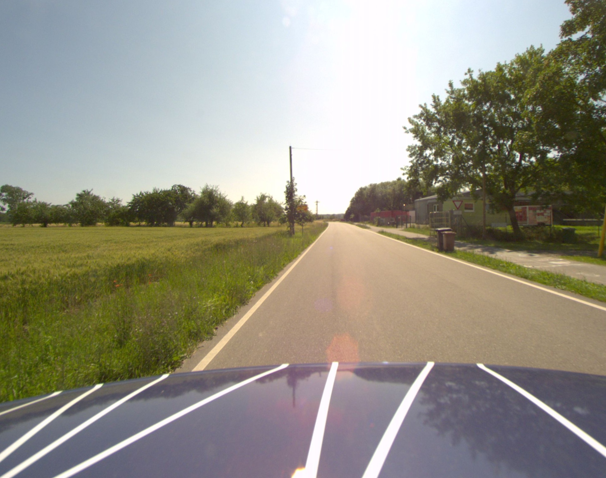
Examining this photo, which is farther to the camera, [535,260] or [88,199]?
[88,199]

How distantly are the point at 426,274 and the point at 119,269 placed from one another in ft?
25.1

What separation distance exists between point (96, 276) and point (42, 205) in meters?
75.3

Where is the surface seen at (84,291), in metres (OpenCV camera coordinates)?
(-3.97, 0.94, 5.81)

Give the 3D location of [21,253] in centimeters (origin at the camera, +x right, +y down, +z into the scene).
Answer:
(-1162, 55, 1342)

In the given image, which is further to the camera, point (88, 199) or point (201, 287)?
point (88, 199)

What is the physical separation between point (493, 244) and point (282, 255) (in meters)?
13.5

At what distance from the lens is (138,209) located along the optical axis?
60286 millimetres

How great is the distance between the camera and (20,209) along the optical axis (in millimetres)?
60104

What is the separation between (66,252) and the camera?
44.6ft

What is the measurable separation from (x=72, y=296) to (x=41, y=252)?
12103mm

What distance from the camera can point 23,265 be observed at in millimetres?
8595

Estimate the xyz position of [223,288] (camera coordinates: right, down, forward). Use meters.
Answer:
(-1.46, 0.92, 5.71)

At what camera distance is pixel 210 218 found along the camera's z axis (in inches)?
2182

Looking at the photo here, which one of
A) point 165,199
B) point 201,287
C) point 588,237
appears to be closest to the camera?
point 201,287

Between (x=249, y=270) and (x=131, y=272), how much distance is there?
258 centimetres

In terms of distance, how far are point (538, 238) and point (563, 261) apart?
40.8 feet

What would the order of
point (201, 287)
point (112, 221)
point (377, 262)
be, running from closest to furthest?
1. point (201, 287)
2. point (377, 262)
3. point (112, 221)

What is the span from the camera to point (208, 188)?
56536 mm

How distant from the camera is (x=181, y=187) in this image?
6465 cm

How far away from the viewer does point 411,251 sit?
13256 mm

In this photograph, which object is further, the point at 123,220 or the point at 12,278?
the point at 123,220

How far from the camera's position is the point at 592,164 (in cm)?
1042
